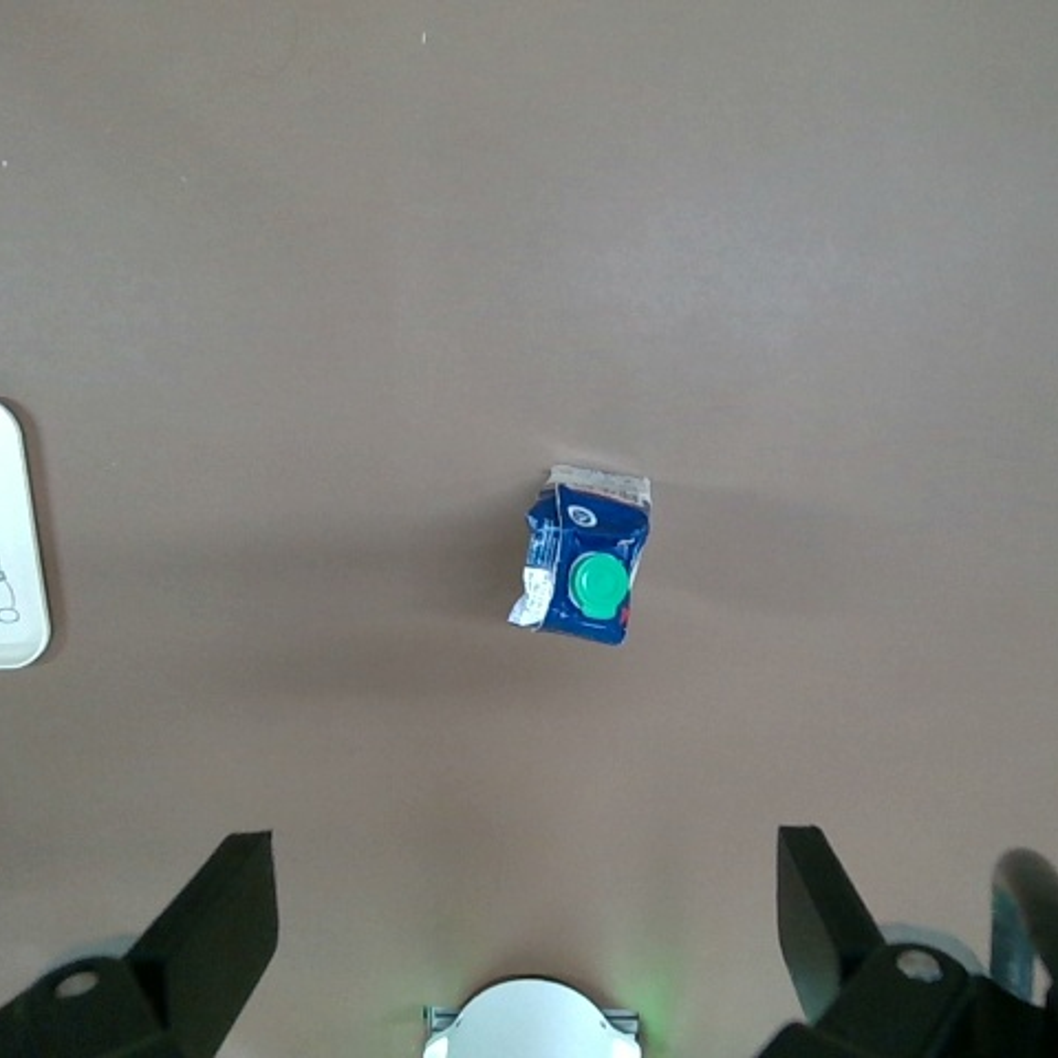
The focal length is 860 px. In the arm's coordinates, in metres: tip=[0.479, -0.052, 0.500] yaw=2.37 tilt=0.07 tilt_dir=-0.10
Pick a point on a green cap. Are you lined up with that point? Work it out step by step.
Green cap: at (600, 583)
Going straight down, the gripper lands at: (587, 555)
Error right in the image ≈ 0.007 m
Error up in the image ≈ -0.014 m
Image right, in the arm's axes = (cos(yaw), sin(yaw)) = (cos(2.37), sin(2.37)) = (-0.717, 0.697)
Image up, in the arm's axes = (-sin(yaw), cos(yaw)) = (-0.697, -0.717)
Move = error right × image right + error up × image up = 0.007 × (-0.717, 0.697) + (-0.014) × (-0.697, -0.717) = (0.005, 0.015) m
New position = tip + move = (0.479, -0.052) + (0.005, 0.015) = (0.484, -0.037) m
Length of the move = √(0.005² + 0.015²) = 0.016 m
Lined up (within 0.02 m)? 0.016 < 0.02, so yes
